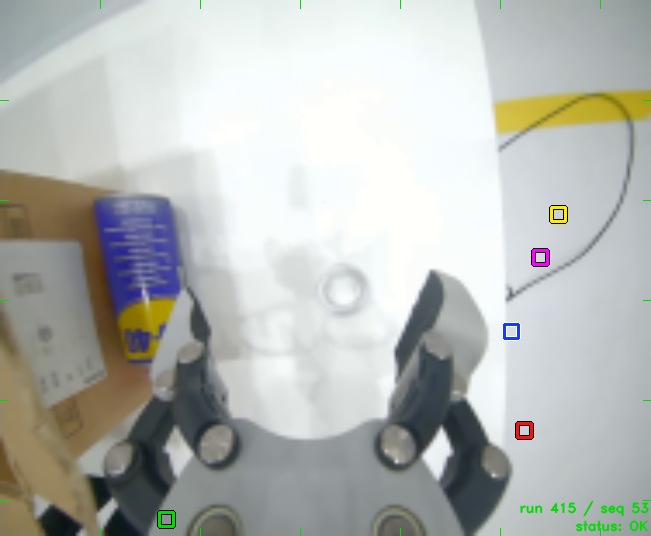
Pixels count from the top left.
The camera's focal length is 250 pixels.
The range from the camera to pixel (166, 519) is 0.053 m.
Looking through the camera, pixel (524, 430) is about 0.866 m away.
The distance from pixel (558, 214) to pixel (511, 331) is 0.413 m.
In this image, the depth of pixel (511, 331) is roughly 0.816 m.
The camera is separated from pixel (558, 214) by 0.753 m.
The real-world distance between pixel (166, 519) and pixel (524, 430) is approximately 1.229 m.
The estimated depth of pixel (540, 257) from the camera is 0.775 m.
